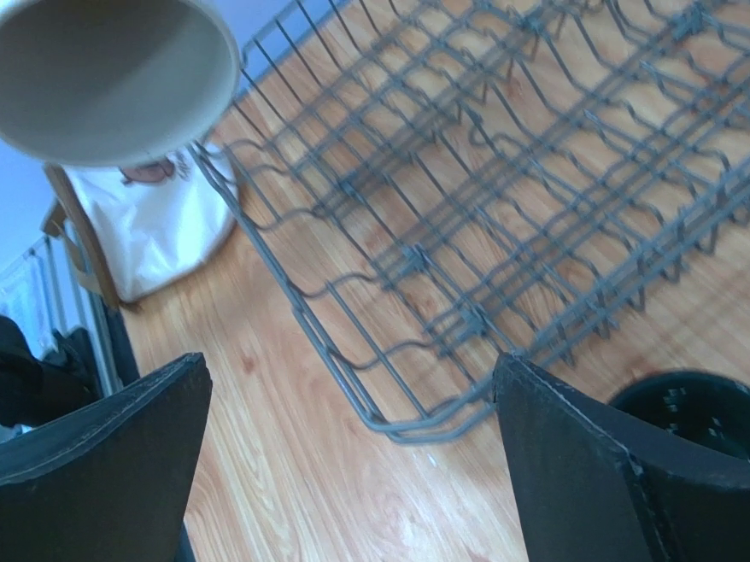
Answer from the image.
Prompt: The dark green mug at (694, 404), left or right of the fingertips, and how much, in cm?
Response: Right 17.3 cm.

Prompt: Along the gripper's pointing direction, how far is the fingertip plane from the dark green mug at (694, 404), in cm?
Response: Approx. 5.5 cm.

